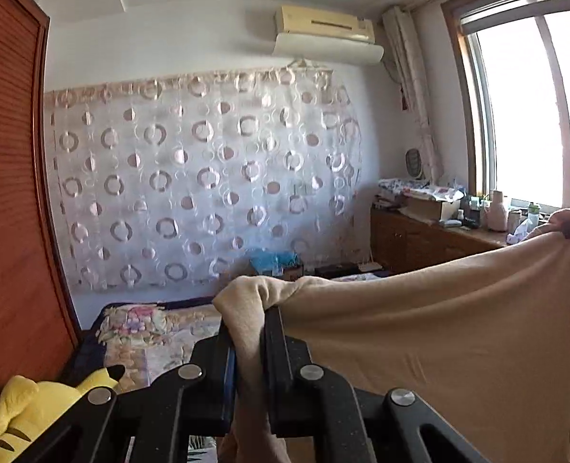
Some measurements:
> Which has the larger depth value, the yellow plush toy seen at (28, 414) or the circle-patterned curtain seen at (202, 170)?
circle-patterned curtain
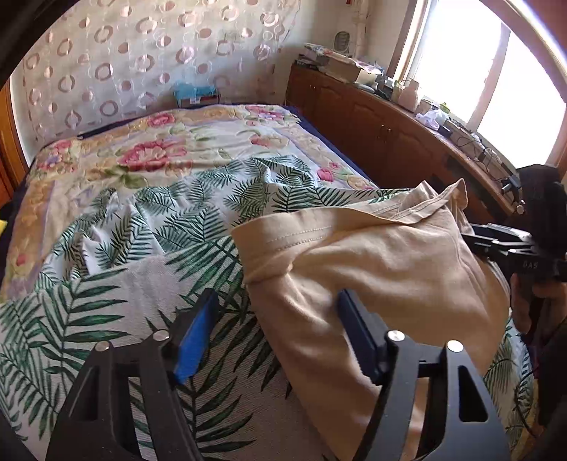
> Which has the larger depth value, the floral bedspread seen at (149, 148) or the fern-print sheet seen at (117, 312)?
floral bedspread
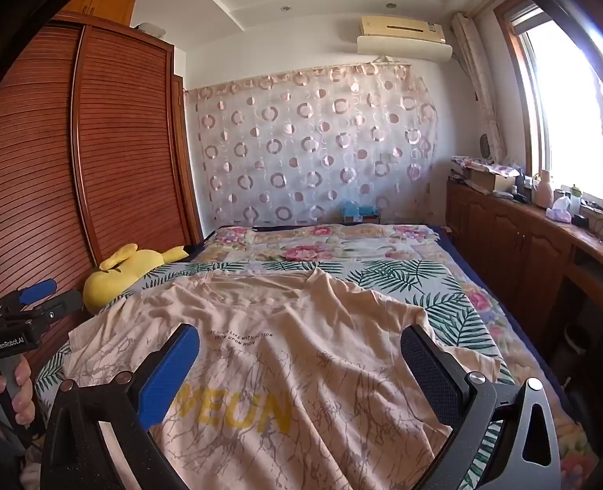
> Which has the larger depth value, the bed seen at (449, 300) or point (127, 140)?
point (127, 140)
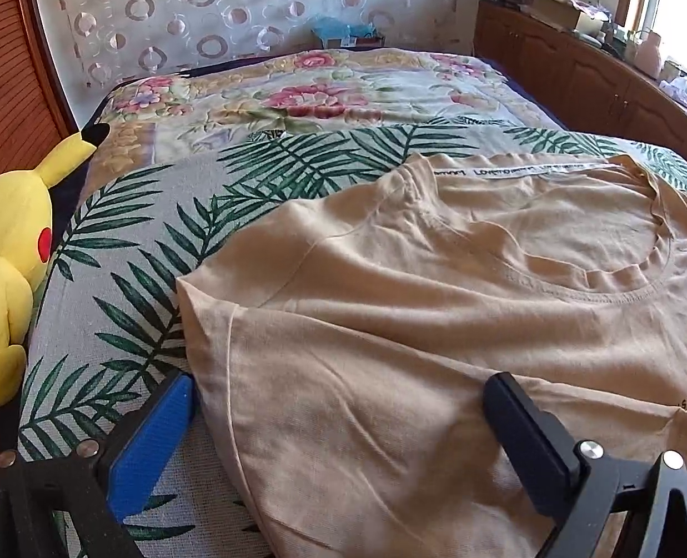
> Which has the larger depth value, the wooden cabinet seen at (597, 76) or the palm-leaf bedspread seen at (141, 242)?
wooden cabinet
